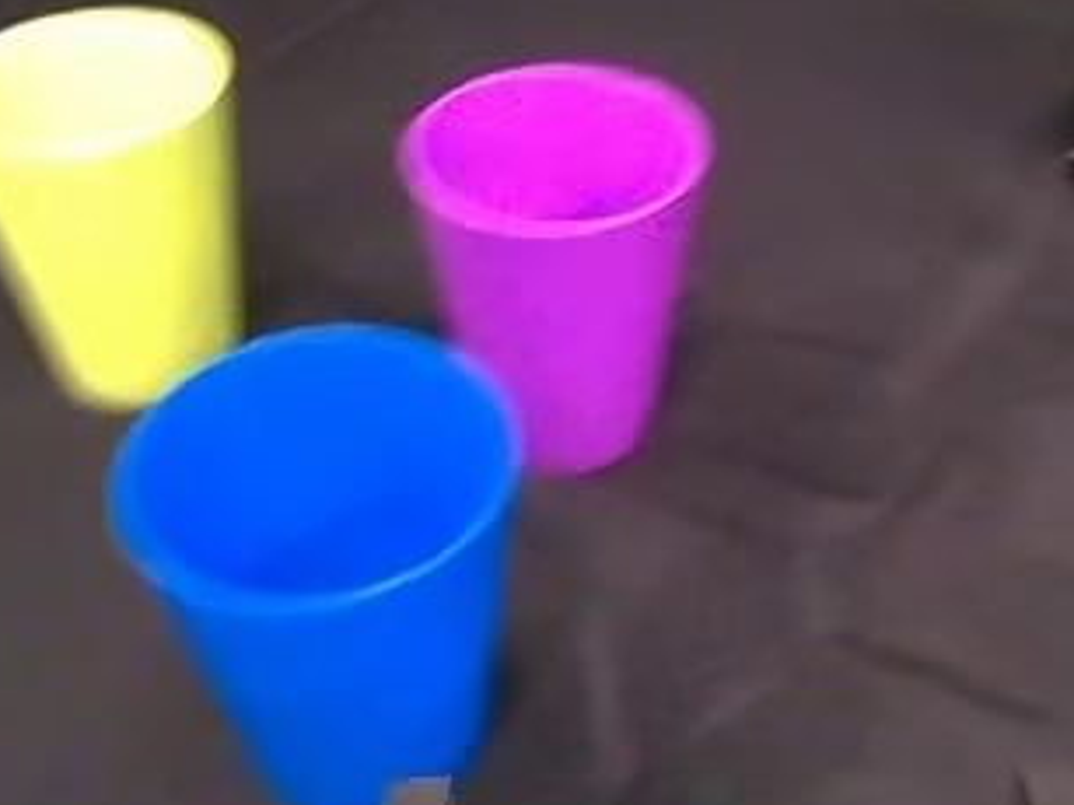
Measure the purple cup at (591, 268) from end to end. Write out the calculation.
Physical size ≈ 9.0 cm
Endpoints: (530, 68), (642, 432)
Size in the image = √((642 - 530)² + (432 - 68)²) = 381 px
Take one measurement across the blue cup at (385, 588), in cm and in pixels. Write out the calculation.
Physical size ≈ 8.6 cm
Endpoints: (238, 350), (477, 737)
Size in the image = √((477 - 238)² + (737 - 350)²) = 455 px
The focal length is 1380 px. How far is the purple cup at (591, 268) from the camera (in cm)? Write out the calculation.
Depth = focal length · physical size / size in the image = 1380 · 9.0 / 381 = 32.6 cm
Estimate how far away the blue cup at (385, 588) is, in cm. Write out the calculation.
Depth = focal length · physical size / size in the image = 1380 · 8.6 / 455 = 26.1 cm
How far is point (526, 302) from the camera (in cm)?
29.2
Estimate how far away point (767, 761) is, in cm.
28.1
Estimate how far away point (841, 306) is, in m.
0.393
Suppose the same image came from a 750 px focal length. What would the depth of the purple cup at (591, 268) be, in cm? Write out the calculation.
Depth = focal length · physical size / size in the image = 750 · 9.0 / 381 = 17.7 cm
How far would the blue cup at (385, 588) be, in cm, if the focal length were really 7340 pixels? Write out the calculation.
Depth = focal length · physical size / size in the image = 7340 · 8.6 / 455 = 138.7 cm
